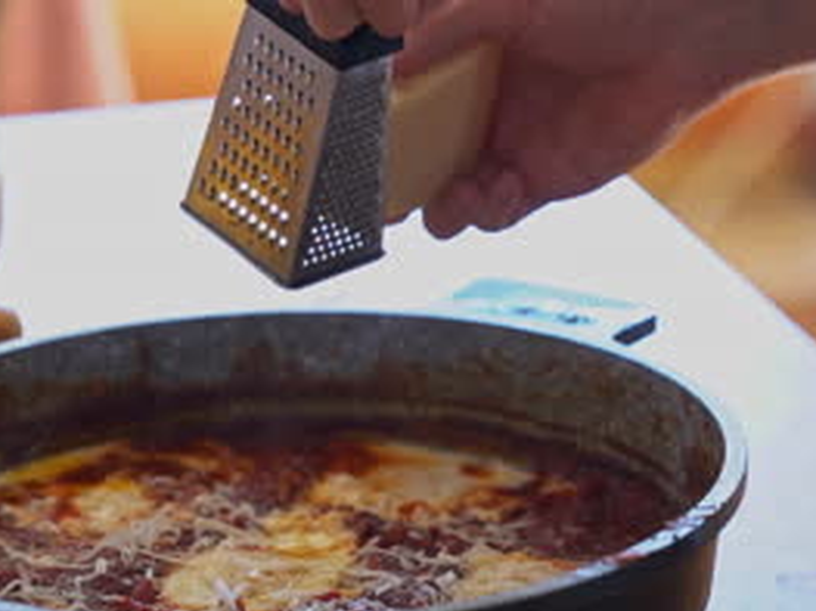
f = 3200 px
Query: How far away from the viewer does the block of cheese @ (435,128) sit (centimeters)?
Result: About 113.2 cm.
